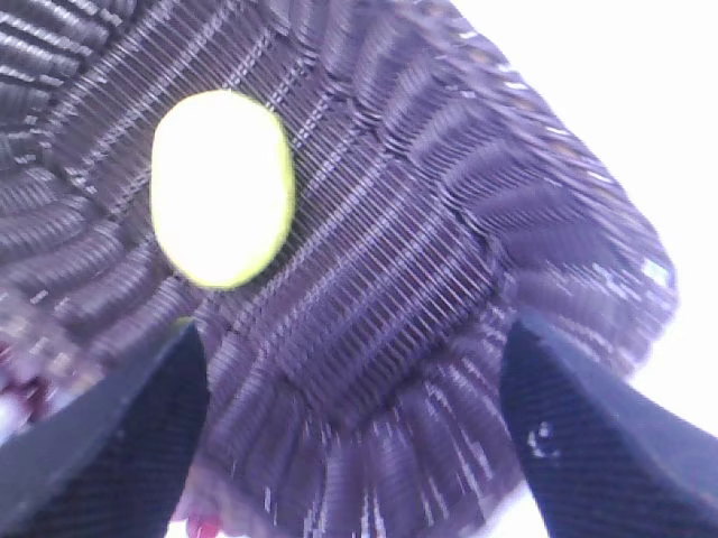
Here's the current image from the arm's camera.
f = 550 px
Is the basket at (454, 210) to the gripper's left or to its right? That's right.
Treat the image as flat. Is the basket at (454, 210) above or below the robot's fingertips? The basket at (454, 210) appears above the robot's fingertips in the image.
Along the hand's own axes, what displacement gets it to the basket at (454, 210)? Go 5.3cm to the right, 2.4cm down and 16.0cm forward.
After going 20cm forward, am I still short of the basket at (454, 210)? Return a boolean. false
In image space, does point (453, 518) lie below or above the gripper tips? In the camera image, point (453, 518) is below the gripper tips.
